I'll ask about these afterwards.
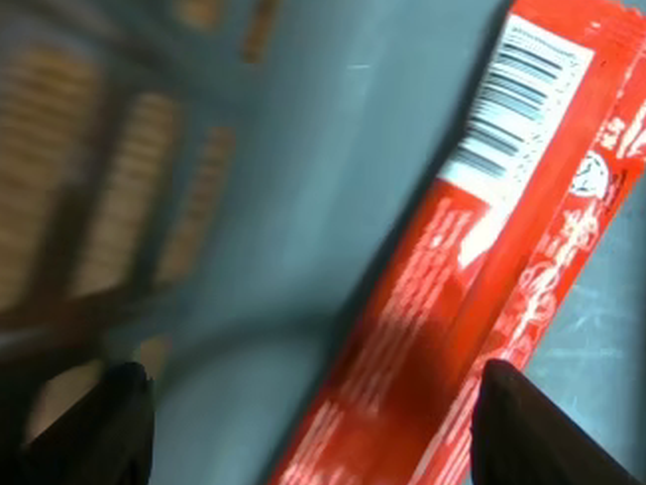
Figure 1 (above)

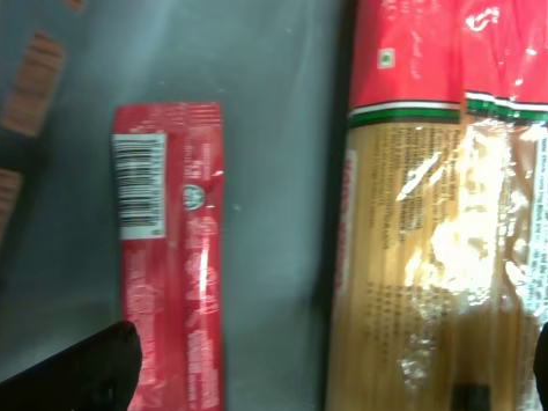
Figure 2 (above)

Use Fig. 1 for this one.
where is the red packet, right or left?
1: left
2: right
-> 2: right
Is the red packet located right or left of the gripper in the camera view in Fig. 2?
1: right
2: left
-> 2: left
